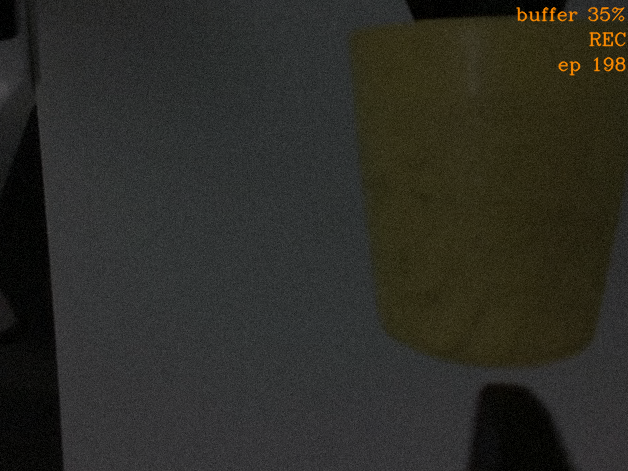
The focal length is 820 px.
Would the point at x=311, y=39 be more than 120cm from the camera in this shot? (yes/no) no
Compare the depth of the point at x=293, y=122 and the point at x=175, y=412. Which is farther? the point at x=293, y=122
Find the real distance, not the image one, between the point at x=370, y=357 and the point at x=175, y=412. around 9.8cm
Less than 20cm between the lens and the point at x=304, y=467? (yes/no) no
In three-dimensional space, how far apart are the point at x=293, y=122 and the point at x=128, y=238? around 11.1cm
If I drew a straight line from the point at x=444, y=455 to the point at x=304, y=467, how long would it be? around 6.4cm
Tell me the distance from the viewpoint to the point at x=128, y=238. around 42.9cm
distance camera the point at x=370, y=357 around 40.4cm
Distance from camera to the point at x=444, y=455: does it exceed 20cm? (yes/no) yes
